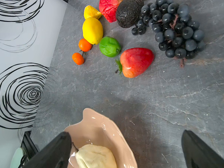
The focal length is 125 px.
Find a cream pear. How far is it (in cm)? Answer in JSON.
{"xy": [95, 162], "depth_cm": 23.0}
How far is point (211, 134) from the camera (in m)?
0.18
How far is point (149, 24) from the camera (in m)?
0.26
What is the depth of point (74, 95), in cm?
44.1
